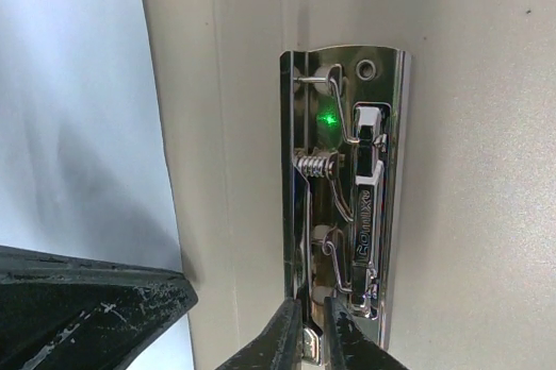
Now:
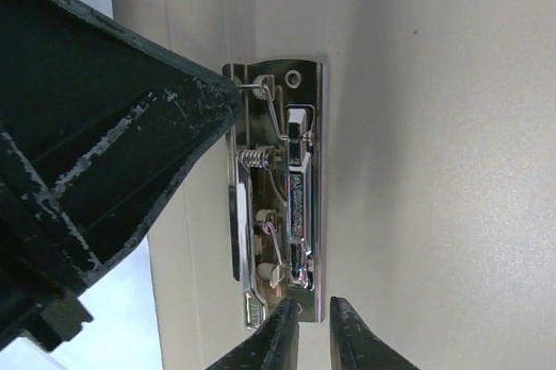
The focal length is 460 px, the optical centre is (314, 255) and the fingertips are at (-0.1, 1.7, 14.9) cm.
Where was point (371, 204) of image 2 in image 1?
[451, 225]
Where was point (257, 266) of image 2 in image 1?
[312, 289]
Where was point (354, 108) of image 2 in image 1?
[440, 108]
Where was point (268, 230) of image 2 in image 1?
[328, 250]
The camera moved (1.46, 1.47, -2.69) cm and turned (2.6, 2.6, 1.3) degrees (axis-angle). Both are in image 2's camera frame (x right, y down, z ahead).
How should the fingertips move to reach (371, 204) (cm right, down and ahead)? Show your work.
In image 1: (451, 225)
Lens distortion: small
With the camera's turn undone = (451, 225) rotated by (-2.6, -2.6, -1.3) degrees = (428, 243)
Shift in x = 428 − 371 = 57 px
Pixels from centre = 428 − 314 = 114 px
Depth = (focal length × move right − pixels from centre × move ahead) ÷ shift = (460 × 1.46 − 114 × (-2.69)) ÷ 57 = (671.6 − (-306.66)) ÷ 57 = 978.26 ÷ 57 = 17.2 cm
Right of the camera = (x − centre x) × depth ÷ focal length = (371 − 314) × 17.2 ÷ 460 = 2.1 cm
Down from the camera = (y − centre y) × depth ÷ focal length = (204 − 255) × 17.2 ÷ 460 = -1.9 cm
Offset = (right, down, depth) − fingertips = (2.1, -1.9, 17.2) − (-0.1, 1.7, 14.9) = (2.2, -3.6, 2.3) cm
Between the fingers? no
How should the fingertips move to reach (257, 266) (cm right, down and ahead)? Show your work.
In image 1: (312, 289)
Lens distortion: small
With the camera's turn undone = (312, 289) rotated by (-2.6, -2.6, -1.3) degrees = (292, 310)
Shift in y = 310 − 266 = 44 px
Pixels from centre = 310 − 255 = 55 px
Depth = (focal length × move down − pixels from centre × move ahead) ÷ shift = (460 × 1.47 − 55 × (-2.69)) ÷ 44 = (676.2 − (-147.95)) ÷ 44 = 824.15 ÷ 44 = 18.7 cm
Right of the camera = (x − centre x) × depth ÷ focal length = (257 − 314) × 18.7 ÷ 460 = -2.3 cm
Down from the camera = (y − centre y) × depth ÷ focal length = (266 − 255) × 18.7 ÷ 460 = 0.4 cm
Offset = (right, down, depth) − fingertips = (-2.3, 0.4, 18.7) − (-0.1, 1.7, 14.9) = (-2.2, -1.3, 3.8) cm
Between the fingers? no
